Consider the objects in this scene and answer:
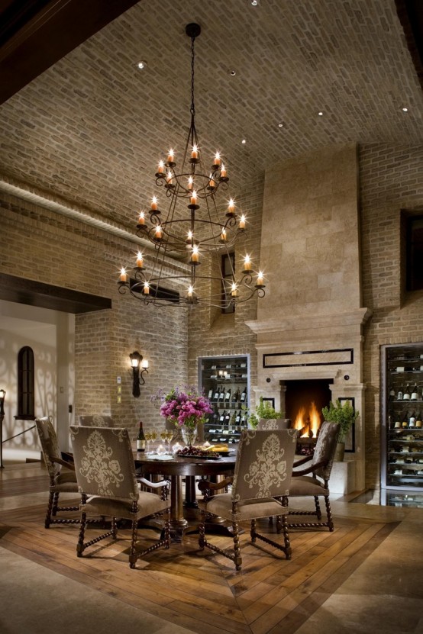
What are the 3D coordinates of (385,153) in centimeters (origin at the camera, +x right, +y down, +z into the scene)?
(275, -257, 822)

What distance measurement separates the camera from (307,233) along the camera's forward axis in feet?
28.2

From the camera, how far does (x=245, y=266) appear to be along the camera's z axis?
505 centimetres

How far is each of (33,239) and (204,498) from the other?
5027 millimetres

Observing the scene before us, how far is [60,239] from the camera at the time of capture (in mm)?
8078

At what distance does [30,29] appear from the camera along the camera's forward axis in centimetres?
220

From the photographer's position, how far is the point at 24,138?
6926 millimetres

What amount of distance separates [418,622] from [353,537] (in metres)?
1.74

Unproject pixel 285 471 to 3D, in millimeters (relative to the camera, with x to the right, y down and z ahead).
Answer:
(584, 1215, 4094)

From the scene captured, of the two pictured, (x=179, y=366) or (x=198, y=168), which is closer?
(x=198, y=168)

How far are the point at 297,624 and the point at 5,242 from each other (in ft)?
20.2

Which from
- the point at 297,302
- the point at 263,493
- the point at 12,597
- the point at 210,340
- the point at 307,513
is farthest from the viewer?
the point at 210,340

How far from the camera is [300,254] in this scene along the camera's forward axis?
8.59 meters

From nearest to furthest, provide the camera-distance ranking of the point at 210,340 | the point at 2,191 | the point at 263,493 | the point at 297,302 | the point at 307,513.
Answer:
the point at 263,493 → the point at 307,513 → the point at 2,191 → the point at 297,302 → the point at 210,340

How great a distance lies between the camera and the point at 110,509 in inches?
156

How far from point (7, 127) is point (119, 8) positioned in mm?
5165

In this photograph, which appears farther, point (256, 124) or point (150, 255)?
point (150, 255)

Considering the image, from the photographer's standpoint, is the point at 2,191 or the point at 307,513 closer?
the point at 307,513

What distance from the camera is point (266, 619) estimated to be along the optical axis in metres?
2.95

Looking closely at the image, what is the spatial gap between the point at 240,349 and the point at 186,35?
17.5ft

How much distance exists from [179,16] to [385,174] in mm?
4128

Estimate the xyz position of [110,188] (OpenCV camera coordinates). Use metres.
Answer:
(-1.64, -2.08, 8.48)

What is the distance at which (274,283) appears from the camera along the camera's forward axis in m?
8.78
